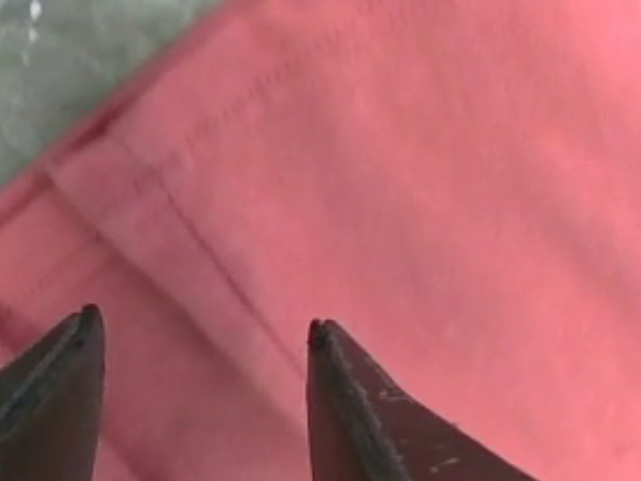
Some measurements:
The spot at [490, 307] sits 8.9 inches from the camera.
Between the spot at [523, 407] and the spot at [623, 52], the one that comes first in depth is the spot at [623, 52].
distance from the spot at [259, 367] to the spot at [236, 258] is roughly 1.1 inches
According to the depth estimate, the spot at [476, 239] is 8.6 inches from the camera.
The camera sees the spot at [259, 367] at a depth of 8.2 inches.
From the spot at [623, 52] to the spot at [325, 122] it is 2.8 inches.
